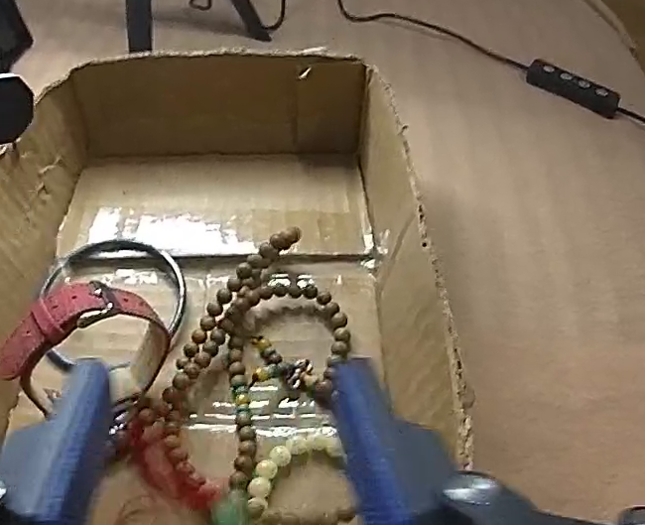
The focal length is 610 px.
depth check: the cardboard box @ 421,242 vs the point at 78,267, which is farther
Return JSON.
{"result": "point at 78,267"}

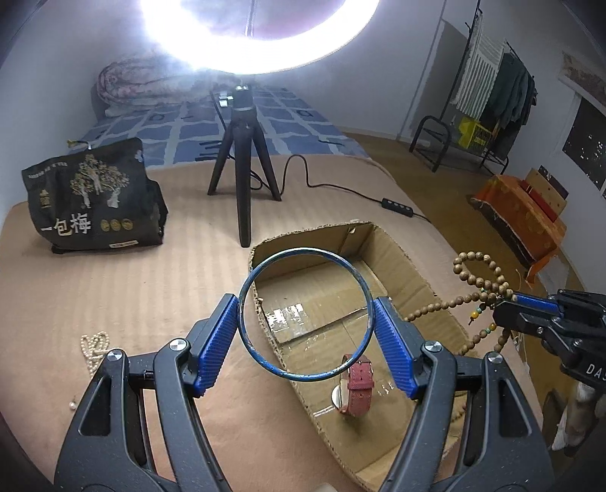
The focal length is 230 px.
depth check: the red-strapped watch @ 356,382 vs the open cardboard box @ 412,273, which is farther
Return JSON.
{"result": "open cardboard box"}

